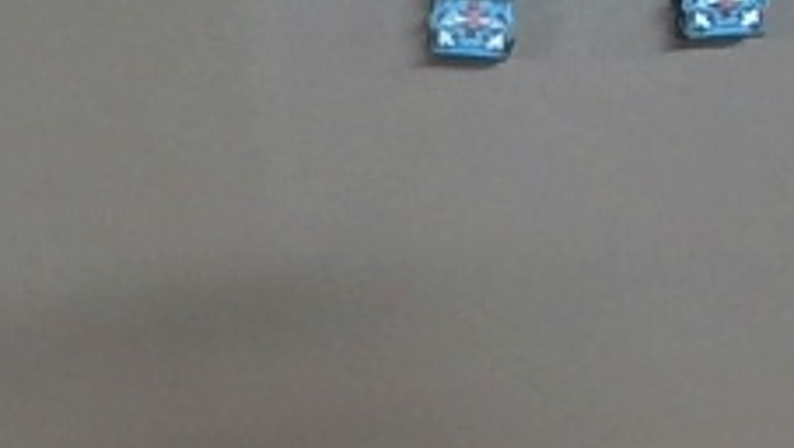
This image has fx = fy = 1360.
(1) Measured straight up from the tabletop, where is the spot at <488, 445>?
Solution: Relative to the tabletop, the height of the spot at <488, 445> is 0.0 cm.
